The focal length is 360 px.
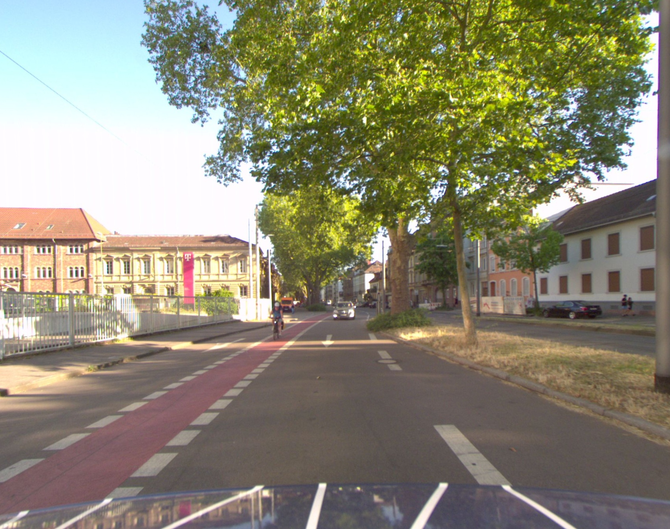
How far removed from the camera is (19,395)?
668 centimetres

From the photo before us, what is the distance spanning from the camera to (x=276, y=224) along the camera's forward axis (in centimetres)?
6066

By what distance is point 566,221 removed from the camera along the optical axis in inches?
1582

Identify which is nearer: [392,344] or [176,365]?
[176,365]

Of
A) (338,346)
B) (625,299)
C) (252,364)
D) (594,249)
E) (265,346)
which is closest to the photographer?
(252,364)

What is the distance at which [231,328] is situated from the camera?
22701 millimetres

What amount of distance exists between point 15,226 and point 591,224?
74.1 metres

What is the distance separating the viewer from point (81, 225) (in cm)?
5471

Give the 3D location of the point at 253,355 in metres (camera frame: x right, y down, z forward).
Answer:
(-2.69, 3.00, 11.37)

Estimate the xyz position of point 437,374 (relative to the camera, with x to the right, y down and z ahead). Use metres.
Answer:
(2.26, 2.43, 7.73)

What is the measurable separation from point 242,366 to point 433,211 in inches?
249

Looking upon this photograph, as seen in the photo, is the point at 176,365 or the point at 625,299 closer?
the point at 176,365

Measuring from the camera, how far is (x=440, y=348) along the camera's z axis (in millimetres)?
10550

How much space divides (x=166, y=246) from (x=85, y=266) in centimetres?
1227

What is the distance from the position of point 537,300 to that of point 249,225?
32.1 metres

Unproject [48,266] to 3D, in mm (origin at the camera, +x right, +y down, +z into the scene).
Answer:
(-42476, 453, 51746)

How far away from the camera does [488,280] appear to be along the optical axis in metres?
50.7

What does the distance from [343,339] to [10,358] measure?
1136 cm

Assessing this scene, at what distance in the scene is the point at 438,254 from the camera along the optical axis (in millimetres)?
54855

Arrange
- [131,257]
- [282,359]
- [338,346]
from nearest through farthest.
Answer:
[282,359] < [338,346] < [131,257]

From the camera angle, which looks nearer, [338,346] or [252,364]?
[252,364]

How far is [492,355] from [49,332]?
18.9m

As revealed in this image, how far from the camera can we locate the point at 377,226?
41.7 ft
